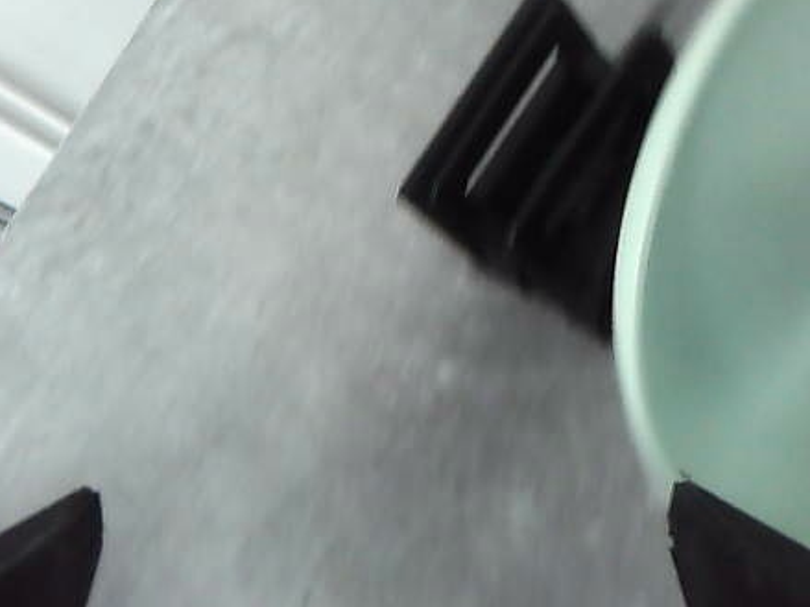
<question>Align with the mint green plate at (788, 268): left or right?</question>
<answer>For the mint green plate at (788, 268), it's right.</answer>
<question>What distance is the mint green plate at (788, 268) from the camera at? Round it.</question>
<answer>The mint green plate at (788, 268) sits about 10 in away.</answer>
